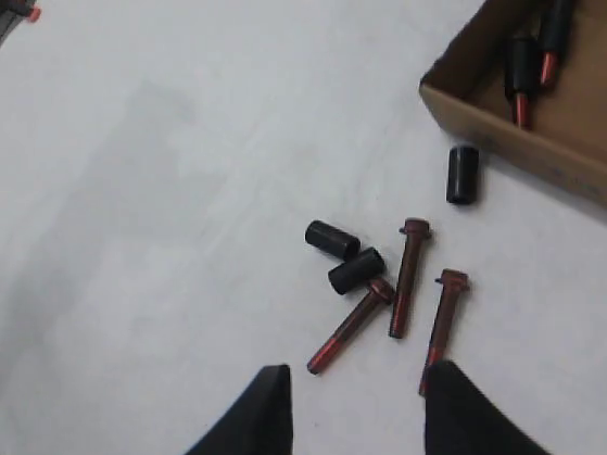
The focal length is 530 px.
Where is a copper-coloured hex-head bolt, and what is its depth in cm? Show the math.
Pixel: (381, 293)
Endpoints: (318, 374), (387, 282)
Size in the image = sqrt((387 - 318)^2 + (374 - 282)^2) = 115 px
Real size: about 7.5 cm
Distance from the camera = focal length * real size / size in the image = 530 * 7.5 / 115 = 34.6 cm
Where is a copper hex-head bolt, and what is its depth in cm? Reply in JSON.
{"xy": [456, 281], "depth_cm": 30.3}
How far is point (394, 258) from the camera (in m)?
0.338
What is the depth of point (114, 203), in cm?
45.0
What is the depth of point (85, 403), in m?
0.400
